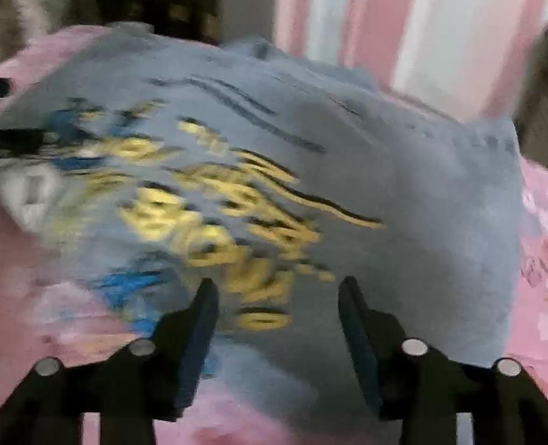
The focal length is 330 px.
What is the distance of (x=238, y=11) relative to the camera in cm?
57.1

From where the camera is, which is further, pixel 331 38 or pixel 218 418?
pixel 331 38

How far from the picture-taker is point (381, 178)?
0.637 feet

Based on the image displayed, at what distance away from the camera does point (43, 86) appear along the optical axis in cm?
23.5

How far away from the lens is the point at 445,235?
6.62 inches

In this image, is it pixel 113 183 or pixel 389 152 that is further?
pixel 389 152

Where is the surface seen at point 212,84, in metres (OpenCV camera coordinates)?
(-0.046, -0.102, 0.228)

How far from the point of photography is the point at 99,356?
0.144 meters

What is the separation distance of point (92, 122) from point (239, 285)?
159 mm

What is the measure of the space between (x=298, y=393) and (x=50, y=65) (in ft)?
1.588

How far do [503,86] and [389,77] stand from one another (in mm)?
290

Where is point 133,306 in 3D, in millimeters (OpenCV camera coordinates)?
(-66, 41, 143)

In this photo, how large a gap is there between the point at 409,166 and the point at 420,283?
84mm

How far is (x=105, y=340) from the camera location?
14.9cm

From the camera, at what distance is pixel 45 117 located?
206 mm

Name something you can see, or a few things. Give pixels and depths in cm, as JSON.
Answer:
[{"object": "jacket", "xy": [411, 195], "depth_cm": 18.6}]

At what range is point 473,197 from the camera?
183mm

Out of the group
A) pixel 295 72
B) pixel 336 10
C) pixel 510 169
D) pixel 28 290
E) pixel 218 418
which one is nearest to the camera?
pixel 218 418
